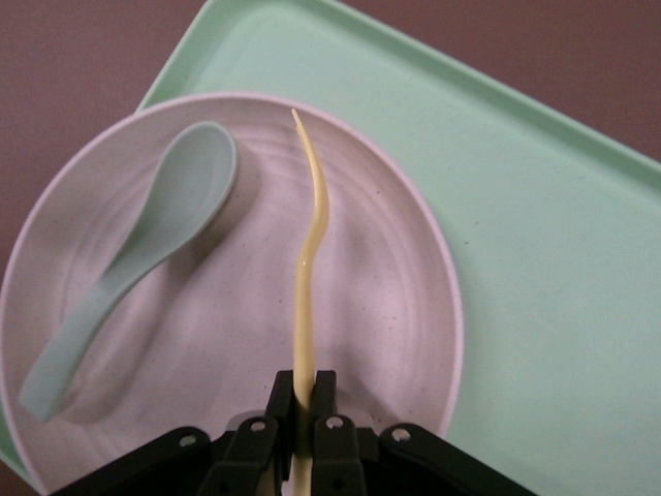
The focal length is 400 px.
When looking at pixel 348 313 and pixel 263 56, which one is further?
pixel 263 56

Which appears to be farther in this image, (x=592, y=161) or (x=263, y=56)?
(x=263, y=56)

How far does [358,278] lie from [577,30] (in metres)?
0.151

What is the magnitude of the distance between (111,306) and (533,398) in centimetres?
18.3

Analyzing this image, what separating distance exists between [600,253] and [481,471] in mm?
119

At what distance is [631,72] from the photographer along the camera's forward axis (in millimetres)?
176

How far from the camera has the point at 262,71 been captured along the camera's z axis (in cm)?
19.8

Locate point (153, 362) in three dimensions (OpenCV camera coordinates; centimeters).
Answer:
(-8.4, 5.2, 18.5)

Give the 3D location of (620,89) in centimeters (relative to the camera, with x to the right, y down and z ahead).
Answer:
(12.7, -7.1, 17.6)

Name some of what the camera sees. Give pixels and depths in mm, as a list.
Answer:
- plate (363,311): 175 mm
- pale yellow fork (309,259): 164 mm

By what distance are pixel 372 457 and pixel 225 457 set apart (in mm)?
39

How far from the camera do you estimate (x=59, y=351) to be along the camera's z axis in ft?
0.538

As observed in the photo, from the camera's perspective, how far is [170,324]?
0.187 metres

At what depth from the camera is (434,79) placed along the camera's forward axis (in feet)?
0.608

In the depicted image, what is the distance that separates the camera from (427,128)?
185 mm

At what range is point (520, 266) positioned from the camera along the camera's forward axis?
0.173 m

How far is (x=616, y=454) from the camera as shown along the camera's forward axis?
0.527ft
